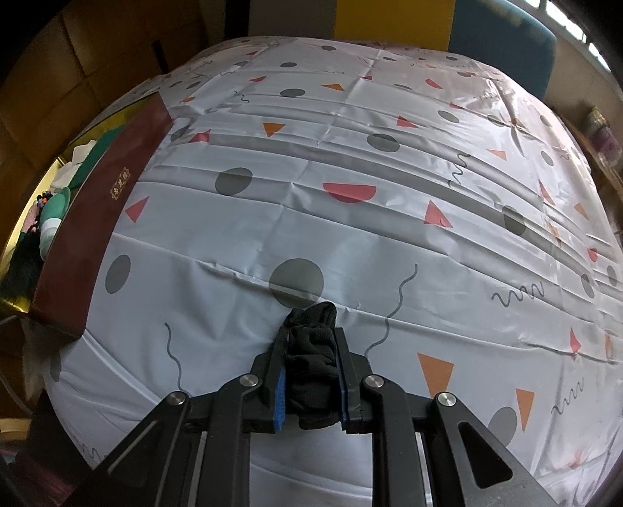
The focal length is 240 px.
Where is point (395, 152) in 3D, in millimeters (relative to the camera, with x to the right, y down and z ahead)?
(76, -105, 182)

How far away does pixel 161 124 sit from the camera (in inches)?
7.97

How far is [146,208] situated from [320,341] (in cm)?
17.6

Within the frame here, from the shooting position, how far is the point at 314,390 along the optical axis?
0.088 metres

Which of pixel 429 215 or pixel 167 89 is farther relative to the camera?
pixel 167 89

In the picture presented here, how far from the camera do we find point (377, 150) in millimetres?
182

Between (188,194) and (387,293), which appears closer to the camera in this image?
(387,293)

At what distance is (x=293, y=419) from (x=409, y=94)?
0.377m

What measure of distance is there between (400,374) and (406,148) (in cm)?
18.7

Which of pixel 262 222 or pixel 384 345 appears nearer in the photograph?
pixel 384 345

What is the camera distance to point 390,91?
0.805ft

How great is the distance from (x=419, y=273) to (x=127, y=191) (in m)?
0.254

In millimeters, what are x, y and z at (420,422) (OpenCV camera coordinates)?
(38, 51, 64)

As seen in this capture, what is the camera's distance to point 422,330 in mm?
123

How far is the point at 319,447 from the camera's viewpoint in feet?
0.317

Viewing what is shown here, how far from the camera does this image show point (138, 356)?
11.4cm

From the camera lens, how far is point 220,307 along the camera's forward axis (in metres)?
0.129
